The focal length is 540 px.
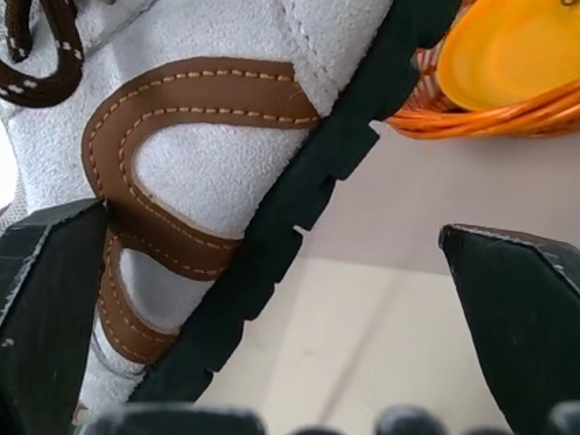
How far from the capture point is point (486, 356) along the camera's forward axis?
9.5 centimetres

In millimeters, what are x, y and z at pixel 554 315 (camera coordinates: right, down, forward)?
(35, 13, 75)

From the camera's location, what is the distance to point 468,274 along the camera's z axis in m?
0.100

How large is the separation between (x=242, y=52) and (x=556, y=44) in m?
0.348

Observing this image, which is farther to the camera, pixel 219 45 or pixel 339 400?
pixel 339 400

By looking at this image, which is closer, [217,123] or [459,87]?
[217,123]

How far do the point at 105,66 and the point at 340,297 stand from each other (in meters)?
0.298

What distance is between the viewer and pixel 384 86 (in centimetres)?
10.3

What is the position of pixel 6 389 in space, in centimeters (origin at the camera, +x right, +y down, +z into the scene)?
(-3.1, 1.9, 5.7)

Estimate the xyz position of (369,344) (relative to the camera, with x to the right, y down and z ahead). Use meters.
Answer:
(0.049, 0.078, 0.342)

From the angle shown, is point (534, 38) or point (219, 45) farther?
point (534, 38)

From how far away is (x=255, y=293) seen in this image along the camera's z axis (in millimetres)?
113

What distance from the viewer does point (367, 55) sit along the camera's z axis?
3.99 inches

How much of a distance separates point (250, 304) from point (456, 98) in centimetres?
31.3

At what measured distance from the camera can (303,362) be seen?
1.195 feet

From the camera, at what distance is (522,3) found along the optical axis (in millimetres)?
413

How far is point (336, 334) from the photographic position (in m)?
0.363

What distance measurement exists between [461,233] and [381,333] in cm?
25.2

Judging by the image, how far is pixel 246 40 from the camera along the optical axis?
0.099 meters

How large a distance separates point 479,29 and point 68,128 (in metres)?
0.386
